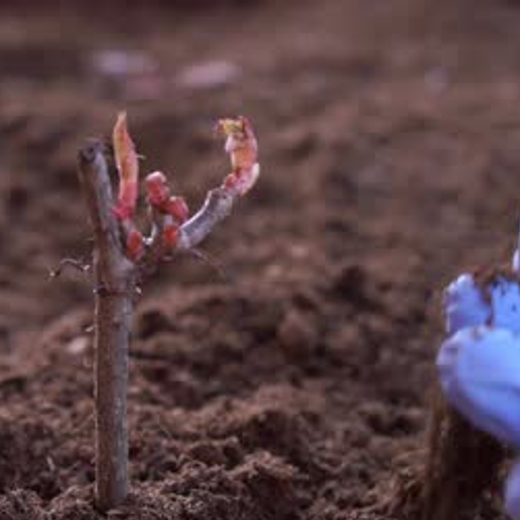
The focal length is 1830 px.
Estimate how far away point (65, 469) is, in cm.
54.3
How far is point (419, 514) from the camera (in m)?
0.508
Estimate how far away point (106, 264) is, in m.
0.470
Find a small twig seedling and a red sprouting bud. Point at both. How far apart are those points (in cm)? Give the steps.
Small twig seedling: pixel (141, 264), depth ≈ 47.2 cm
Red sprouting bud: pixel (125, 168), depth ≈ 45.4 cm
Offset in the image plane ≈ 2.3 cm
Depth offset = 47.2 - 45.4 = 1.8 cm
Straight-line distance = √(offset in the image plane² + depth offset²) = √(2.3² + 1.8²) = 2.9 cm
